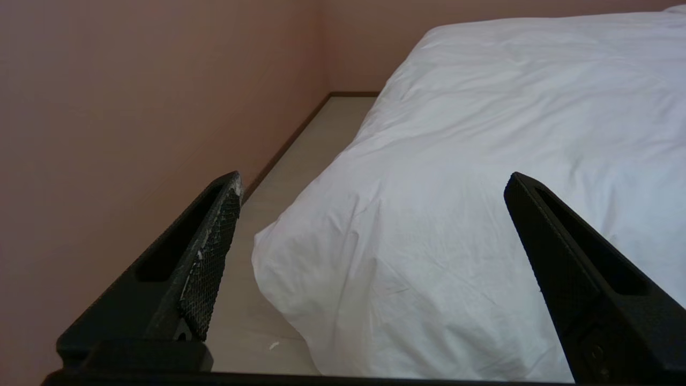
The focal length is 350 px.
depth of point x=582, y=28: 134.8 cm
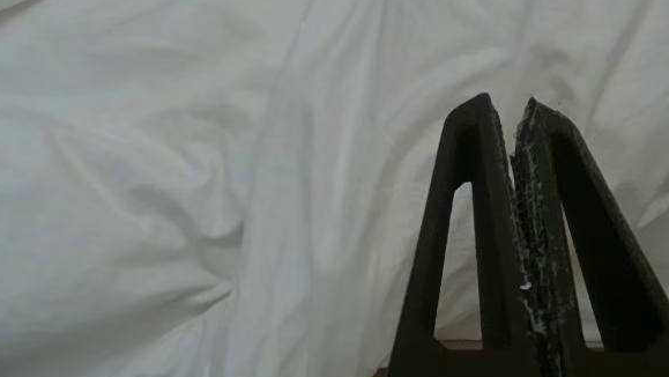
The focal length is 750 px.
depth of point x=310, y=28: 45.9 cm
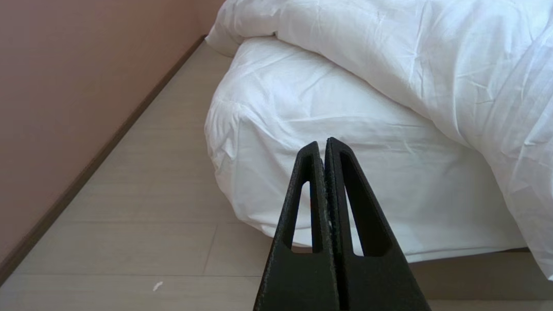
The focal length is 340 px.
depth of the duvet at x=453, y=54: 42.0 cm
